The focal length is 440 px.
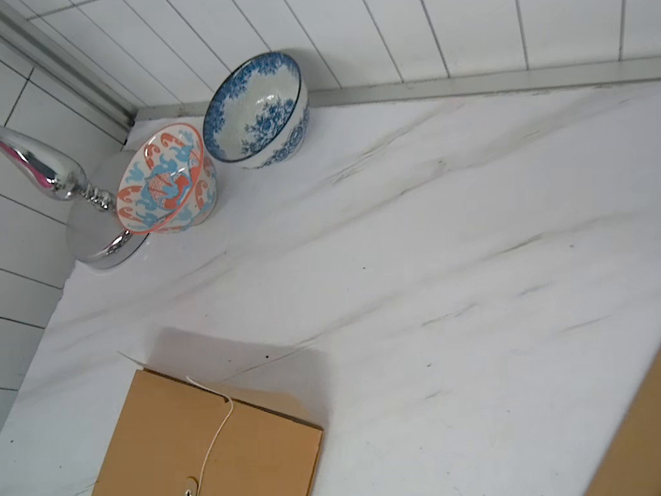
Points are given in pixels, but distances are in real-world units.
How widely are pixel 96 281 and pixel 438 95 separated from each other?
0.451 meters

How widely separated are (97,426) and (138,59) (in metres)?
0.410

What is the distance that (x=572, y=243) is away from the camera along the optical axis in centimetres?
29.2

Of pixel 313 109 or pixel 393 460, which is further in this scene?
pixel 313 109

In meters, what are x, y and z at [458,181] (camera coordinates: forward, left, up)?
(0.364, -0.111, 0.052)

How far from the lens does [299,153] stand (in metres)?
0.482

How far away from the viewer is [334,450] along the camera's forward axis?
13.06 inches

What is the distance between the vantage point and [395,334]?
34.0cm

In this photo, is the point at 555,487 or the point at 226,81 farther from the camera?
the point at 226,81

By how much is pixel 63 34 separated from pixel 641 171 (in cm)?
66.7

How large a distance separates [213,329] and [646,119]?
0.414m

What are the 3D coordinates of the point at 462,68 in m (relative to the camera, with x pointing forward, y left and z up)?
(0.407, -0.126, 0.156)

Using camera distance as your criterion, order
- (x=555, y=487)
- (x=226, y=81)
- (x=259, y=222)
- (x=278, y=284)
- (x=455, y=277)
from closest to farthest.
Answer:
(x=555, y=487) < (x=455, y=277) < (x=278, y=284) < (x=259, y=222) < (x=226, y=81)

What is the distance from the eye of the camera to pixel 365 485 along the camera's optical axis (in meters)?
0.308

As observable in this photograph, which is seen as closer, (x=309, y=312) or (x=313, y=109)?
(x=309, y=312)

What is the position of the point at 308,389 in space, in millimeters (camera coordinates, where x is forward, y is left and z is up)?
(365, 17, -111)

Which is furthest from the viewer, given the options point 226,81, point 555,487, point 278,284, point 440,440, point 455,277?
point 226,81

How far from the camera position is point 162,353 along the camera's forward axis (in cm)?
47.5

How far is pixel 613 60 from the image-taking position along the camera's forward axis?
1.081ft

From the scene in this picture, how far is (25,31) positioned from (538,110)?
2.037 feet

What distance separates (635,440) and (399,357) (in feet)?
0.551

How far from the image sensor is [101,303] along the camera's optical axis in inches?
22.13

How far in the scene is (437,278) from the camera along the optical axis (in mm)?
339
